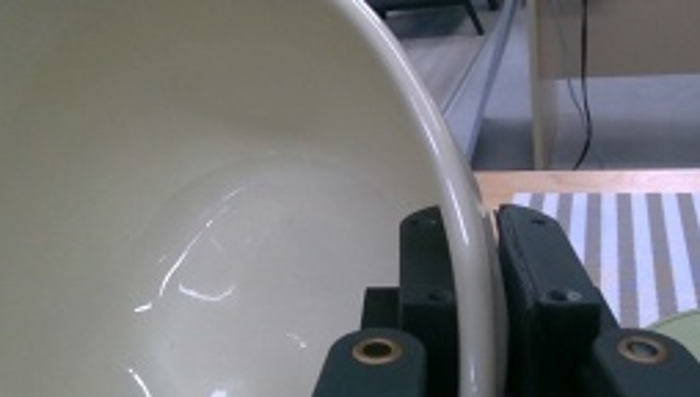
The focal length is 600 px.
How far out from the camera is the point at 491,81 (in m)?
1.765

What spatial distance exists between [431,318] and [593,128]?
214.1cm

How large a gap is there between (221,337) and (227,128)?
0.061 metres

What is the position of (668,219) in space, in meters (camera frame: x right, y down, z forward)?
(0.234, 0.015, 0.414)

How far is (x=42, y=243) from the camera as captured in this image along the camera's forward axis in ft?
0.614

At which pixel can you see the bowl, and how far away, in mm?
[161,232], 191 mm

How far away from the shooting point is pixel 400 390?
62 millimetres

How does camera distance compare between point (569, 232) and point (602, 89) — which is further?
point (602, 89)

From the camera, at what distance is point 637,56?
1.464 m

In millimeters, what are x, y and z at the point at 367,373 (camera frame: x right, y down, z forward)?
(2, 19, 66)

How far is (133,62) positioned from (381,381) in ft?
0.453

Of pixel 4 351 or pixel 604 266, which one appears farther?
pixel 604 266

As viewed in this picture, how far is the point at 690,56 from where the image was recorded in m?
1.421

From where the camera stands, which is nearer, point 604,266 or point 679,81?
point 604,266

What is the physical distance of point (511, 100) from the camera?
2130mm

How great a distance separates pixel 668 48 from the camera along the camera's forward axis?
142.8 cm

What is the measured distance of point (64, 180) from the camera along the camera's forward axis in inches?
7.35

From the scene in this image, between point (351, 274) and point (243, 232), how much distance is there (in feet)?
0.124
